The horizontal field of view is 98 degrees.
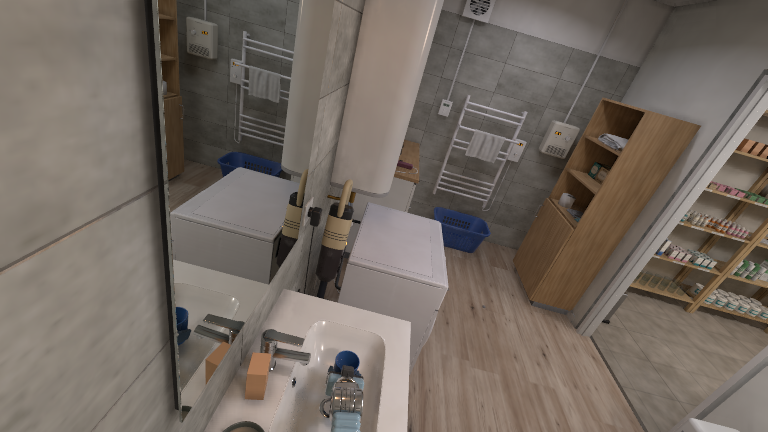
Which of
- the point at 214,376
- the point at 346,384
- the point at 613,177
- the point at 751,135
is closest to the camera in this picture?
the point at 214,376

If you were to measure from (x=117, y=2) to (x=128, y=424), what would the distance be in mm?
493

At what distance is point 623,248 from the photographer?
8.179 ft

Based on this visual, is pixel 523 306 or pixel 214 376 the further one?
pixel 523 306

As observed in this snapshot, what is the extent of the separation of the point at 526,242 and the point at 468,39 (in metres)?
1.913

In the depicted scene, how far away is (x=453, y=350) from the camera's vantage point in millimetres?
2251

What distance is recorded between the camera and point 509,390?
6.836 feet

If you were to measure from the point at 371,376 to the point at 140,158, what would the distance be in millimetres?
929

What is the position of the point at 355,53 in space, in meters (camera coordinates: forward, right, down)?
(1.249, -0.107, -0.608)

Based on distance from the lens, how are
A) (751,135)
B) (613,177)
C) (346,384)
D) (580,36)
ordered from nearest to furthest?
(346,384) → (613,177) → (580,36) → (751,135)

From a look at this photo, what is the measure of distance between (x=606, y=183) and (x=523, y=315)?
1.204 m

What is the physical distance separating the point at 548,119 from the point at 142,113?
3392mm

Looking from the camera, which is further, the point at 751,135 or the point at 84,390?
the point at 751,135

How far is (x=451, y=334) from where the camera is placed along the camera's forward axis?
237.5 cm

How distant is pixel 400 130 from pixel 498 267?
7.821 ft

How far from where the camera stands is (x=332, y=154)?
142.8cm

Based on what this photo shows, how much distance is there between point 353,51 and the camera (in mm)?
1275

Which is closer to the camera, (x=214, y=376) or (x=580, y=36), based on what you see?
(x=214, y=376)

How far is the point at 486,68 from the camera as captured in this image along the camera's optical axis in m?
2.964

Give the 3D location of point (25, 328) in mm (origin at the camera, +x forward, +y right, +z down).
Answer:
(261, -280, 88)

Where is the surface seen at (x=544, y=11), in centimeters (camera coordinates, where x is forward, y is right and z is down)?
(274.0, 131.6, -167.7)

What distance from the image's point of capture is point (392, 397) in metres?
0.928

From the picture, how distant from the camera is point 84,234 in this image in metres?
0.292
